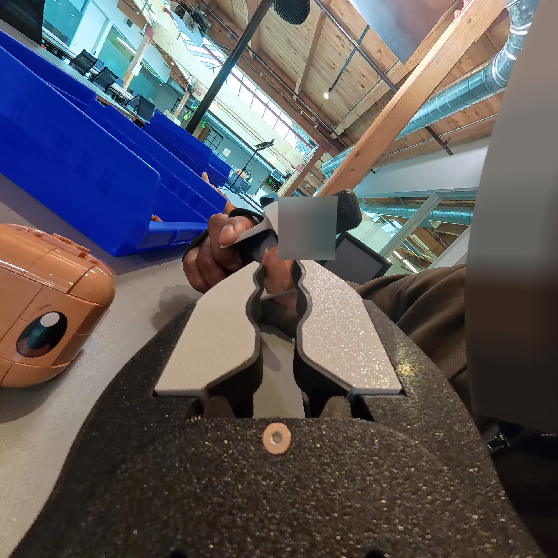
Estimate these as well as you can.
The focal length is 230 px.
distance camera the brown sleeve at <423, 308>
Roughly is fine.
Around 12 in
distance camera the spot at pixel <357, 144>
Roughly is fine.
Around 70 in
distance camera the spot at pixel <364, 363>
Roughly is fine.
Around 3 in
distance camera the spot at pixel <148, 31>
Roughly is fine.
Around 197 in
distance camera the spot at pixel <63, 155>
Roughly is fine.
Around 9 in
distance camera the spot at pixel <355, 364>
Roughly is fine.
Around 3 in
